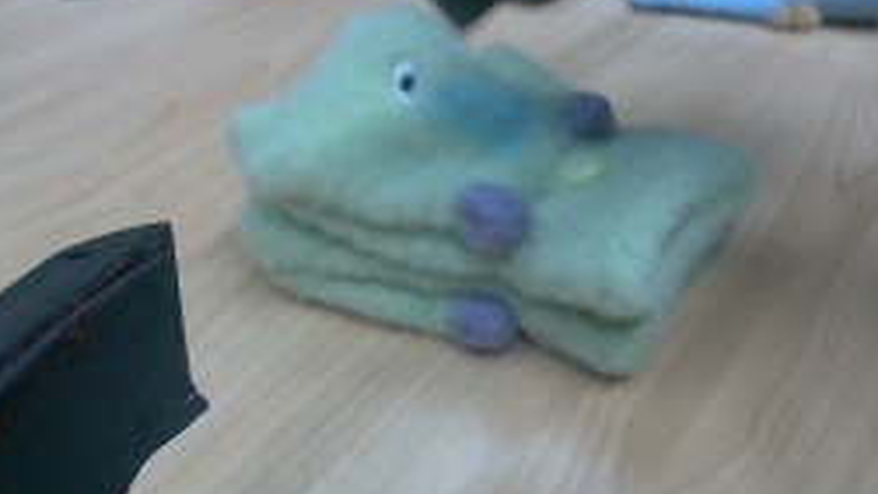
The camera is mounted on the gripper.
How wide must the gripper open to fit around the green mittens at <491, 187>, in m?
around 0.075 m
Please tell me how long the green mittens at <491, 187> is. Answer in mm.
around 110 mm
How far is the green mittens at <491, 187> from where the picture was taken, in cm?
around 16.0 cm
